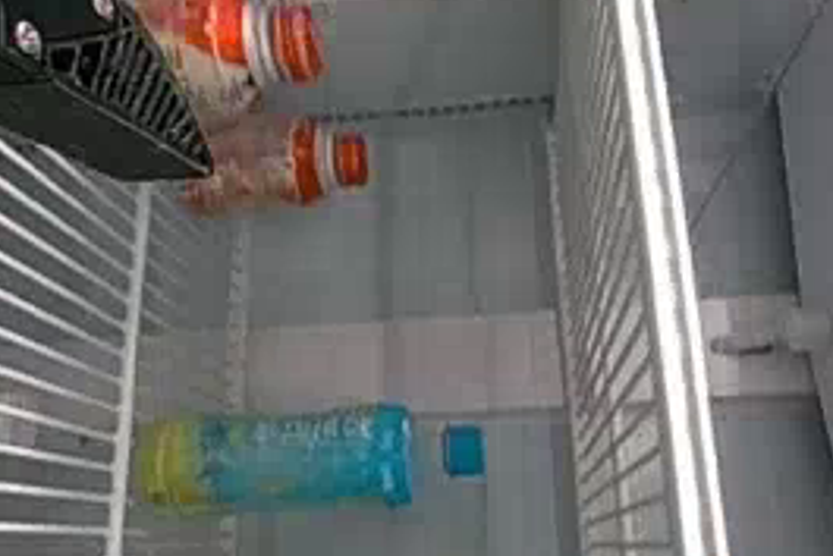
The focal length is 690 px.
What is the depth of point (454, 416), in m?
0.566
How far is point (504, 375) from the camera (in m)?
0.567
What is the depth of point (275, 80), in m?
0.355
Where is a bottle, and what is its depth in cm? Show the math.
Pixel: (284, 158)
Edge pixels: (269, 119), (278, 200)
Size in pixels = sqrt((278 - 269)^2 + (200 - 119)^2) = 81 px
Actual size ≈ 5.5 cm
Depth = focal length * actual size / size in pixels = 690 * 5.5 / 81 = 46.9 cm
